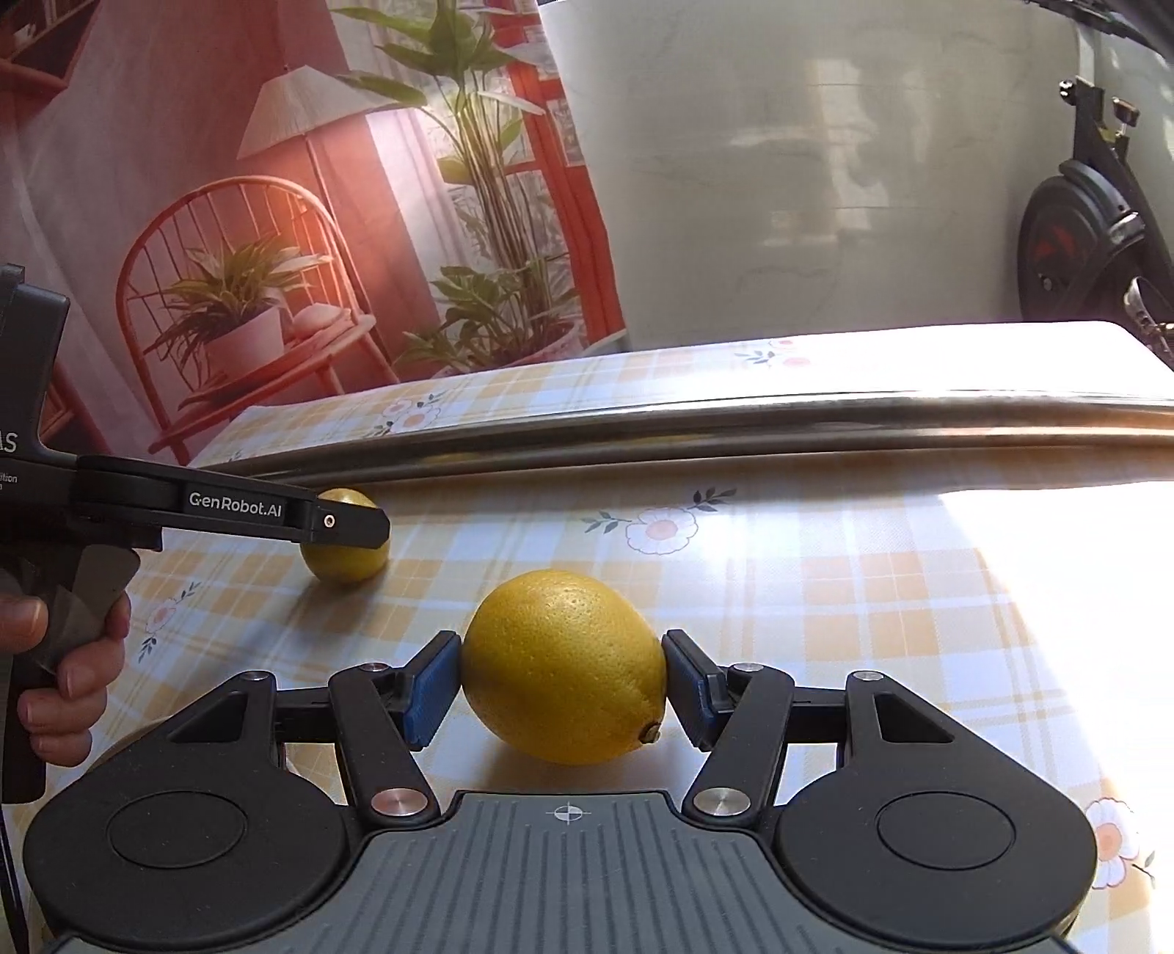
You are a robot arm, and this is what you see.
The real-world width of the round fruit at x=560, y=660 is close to 0.048 meters.
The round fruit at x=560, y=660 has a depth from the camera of 0.118 meters.
